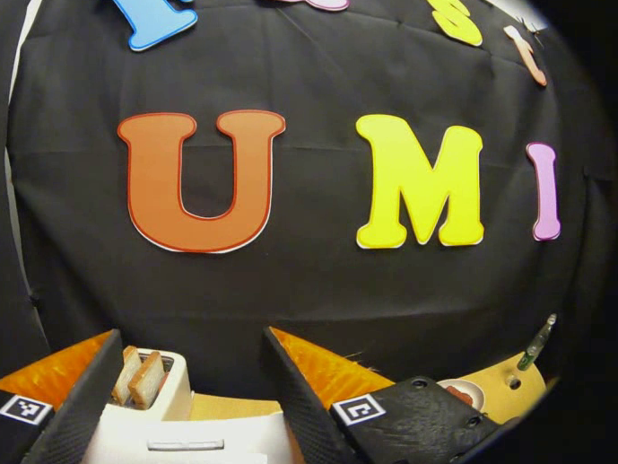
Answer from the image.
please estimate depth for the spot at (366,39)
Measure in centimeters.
45.7cm, roughly.
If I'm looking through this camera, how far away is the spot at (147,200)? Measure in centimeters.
Roughly 44.1cm from the viewpoint.
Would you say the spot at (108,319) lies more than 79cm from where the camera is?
no
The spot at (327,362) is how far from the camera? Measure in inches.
Approximately 4.7in.
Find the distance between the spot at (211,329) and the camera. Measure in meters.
Roughly 0.505m.
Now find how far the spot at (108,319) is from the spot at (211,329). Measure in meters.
They're about 0.225m apart.
